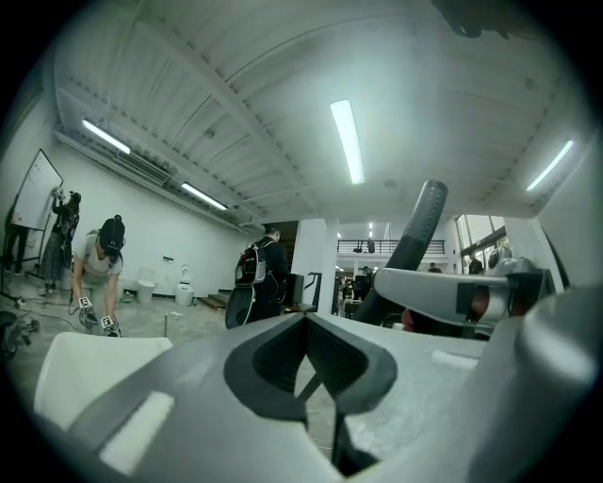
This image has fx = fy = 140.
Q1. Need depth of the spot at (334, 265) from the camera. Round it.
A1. approximately 2.9 m

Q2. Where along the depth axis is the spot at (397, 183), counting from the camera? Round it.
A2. approximately 2.2 m

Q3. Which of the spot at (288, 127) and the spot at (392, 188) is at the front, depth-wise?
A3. the spot at (288, 127)

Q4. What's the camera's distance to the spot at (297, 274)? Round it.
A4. approximately 2.3 m

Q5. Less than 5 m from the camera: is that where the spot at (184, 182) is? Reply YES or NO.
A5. YES

